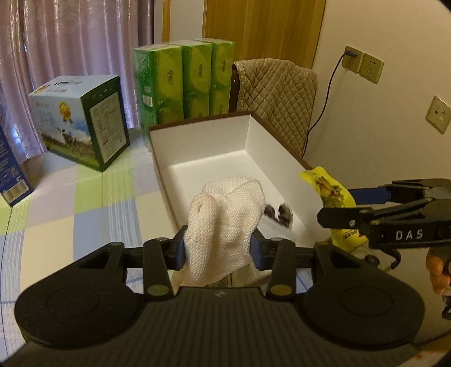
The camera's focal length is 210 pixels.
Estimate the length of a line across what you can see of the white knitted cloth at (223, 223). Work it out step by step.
True span: about 7.9 cm
Edges: (212, 282), (233, 177)
Span in pixels = sqrt((233 - 212)^2 + (282 - 177)^2) = 107 px
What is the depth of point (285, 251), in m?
0.089
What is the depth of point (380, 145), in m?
0.602
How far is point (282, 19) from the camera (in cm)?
55.1
